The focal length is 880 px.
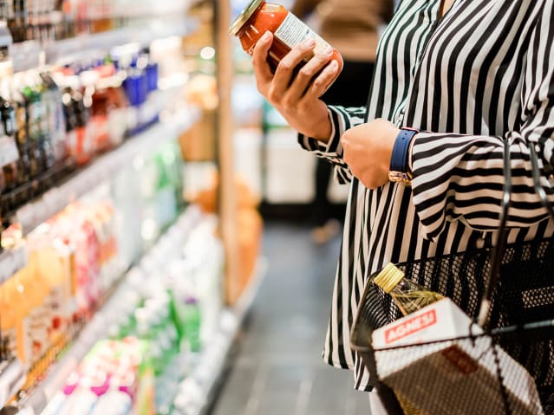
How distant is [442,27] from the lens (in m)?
1.32

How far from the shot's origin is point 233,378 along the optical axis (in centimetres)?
383

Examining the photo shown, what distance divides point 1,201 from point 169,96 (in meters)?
1.55

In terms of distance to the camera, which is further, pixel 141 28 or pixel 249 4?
pixel 141 28

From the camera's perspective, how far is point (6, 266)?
1774mm

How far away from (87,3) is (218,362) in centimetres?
174

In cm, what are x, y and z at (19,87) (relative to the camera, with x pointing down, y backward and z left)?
(-29, -211, 62)

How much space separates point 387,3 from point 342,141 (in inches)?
154

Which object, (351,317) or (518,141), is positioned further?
(351,317)

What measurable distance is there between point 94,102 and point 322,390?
170 cm

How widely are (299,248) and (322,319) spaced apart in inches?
49.0

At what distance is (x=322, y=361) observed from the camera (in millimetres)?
3937

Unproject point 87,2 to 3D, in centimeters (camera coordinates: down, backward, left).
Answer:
(-59, -253, 55)

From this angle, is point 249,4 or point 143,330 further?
point 143,330

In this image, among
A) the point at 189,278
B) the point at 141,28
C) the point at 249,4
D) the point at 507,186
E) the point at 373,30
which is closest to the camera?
the point at 507,186

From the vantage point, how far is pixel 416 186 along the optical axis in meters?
1.25

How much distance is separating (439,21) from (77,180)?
1.16 meters

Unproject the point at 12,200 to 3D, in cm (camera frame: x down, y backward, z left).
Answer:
(-2, -200, 60)

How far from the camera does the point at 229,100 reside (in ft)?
13.3

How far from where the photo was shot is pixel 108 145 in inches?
108

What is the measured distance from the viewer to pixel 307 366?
3924mm

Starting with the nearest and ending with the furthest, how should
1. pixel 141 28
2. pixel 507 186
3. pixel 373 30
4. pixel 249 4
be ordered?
1. pixel 507 186
2. pixel 249 4
3. pixel 141 28
4. pixel 373 30

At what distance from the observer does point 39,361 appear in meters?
2.15
